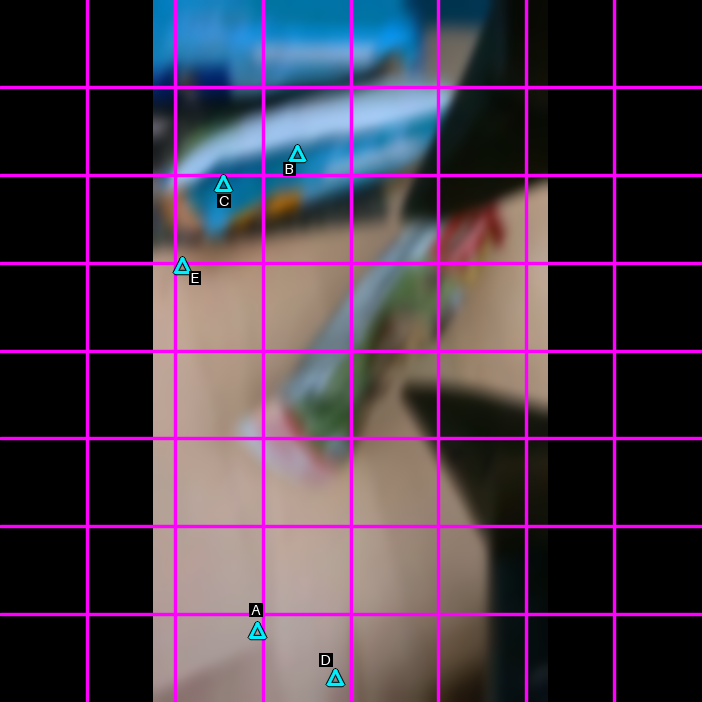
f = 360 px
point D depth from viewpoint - 11 centimeters
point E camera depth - 13 centimeters
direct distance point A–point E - 12 centimeters
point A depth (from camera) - 11 centimeters
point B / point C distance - 3 centimeters
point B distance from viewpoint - 12 centimeters
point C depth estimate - 12 centimeters
